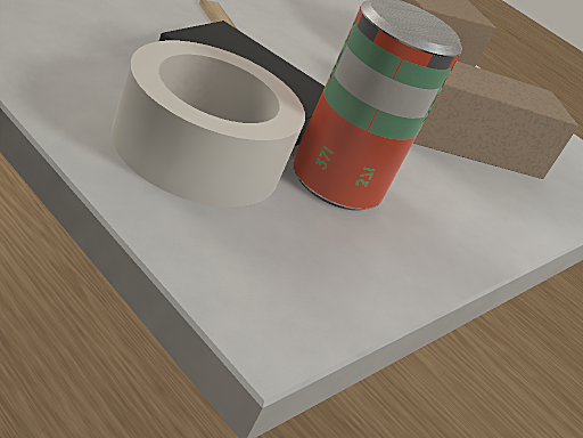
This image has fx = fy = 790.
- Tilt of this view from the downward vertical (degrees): 58
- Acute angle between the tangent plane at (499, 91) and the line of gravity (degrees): 90
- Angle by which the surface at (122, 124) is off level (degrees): 90
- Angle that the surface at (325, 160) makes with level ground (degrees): 90
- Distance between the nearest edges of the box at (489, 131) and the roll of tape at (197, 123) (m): 0.133
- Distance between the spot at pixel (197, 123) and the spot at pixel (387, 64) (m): 0.114
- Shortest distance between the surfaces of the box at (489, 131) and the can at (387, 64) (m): 0.077
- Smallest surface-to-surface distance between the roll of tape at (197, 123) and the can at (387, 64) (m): 0.010
